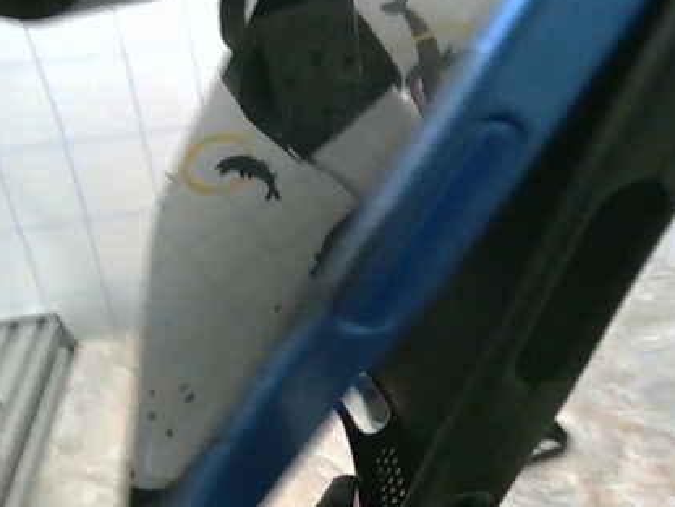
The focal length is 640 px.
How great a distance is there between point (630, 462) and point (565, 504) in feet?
0.244

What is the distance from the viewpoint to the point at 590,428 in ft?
1.726

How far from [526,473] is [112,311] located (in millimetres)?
514

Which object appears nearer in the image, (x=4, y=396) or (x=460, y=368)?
(x=460, y=368)

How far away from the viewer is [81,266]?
2.425ft

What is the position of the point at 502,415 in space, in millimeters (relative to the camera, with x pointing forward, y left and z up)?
(59, -16, -15)

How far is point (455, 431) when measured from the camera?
0.198ft

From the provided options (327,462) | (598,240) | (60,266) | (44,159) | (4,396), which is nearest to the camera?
(598,240)

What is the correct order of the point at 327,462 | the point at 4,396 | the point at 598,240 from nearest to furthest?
the point at 598,240
the point at 327,462
the point at 4,396

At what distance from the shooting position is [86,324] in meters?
0.772

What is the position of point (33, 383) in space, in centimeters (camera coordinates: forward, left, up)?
(65.2, 30.3, -13.0)

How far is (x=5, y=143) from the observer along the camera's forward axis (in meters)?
0.666

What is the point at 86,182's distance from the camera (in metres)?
0.698

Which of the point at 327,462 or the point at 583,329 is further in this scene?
the point at 327,462

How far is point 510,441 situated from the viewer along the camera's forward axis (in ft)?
0.199

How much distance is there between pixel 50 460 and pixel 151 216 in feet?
0.929

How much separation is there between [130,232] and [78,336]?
15.0cm

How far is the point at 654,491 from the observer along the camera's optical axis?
0.460m

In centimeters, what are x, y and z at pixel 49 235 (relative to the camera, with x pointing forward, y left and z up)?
(71.7, 31.3, 1.9)

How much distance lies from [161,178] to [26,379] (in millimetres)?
246

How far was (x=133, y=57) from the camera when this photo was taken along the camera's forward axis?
65.2 centimetres

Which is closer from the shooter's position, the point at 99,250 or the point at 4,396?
the point at 4,396

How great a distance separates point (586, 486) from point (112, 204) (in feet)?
1.813
